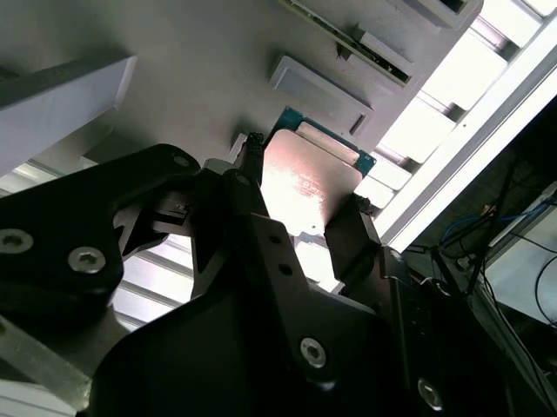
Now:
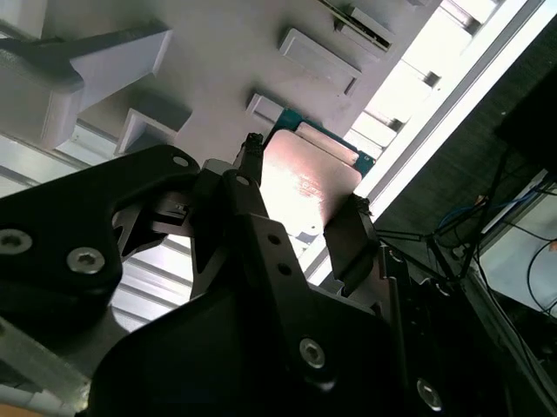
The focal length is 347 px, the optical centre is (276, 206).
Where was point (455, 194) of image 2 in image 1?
[460, 204]
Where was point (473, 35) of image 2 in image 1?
[509, 60]
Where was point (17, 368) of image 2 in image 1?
on the gripper
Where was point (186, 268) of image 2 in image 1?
hidden
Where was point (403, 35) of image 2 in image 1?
[423, 63]
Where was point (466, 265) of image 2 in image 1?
[473, 280]
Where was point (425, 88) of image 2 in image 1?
[447, 122]
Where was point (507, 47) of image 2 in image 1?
[551, 76]
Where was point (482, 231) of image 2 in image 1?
[489, 244]
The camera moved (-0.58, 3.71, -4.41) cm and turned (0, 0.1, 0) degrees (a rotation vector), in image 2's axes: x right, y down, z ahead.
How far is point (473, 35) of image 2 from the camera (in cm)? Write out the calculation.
In image 1: (509, 60)
Lens distortion: small
Without the rotation = (509, 60) rotated by (0, -0.1, 0) degrees = (508, 60)
Parallax in x = 508 − 473 = 35 px
Pixels from centre = 508 − 276 = 232 px
Depth = (focal length × move right − pixels from centre × move ahead) / parallax = (347 × (-0.58) − 232 × (-4.41)) / 35 = (-201.26 − (-1023.12)) / 35 = 821.86 / 35 = 23.5 cm
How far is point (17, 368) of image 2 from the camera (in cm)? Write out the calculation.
In image 1: it moves with the camera, so can't triangulate
Estimated depth ≈ 6.1 cm
